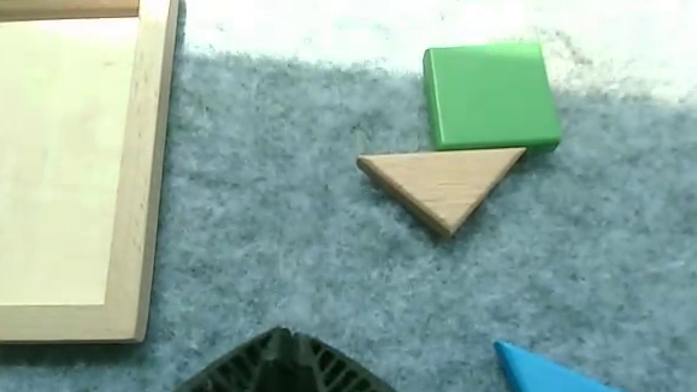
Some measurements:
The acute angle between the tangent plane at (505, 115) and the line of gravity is 90 degrees.
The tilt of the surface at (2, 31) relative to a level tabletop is 2 degrees.
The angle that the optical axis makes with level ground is 68 degrees.
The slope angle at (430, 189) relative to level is 1 degree.
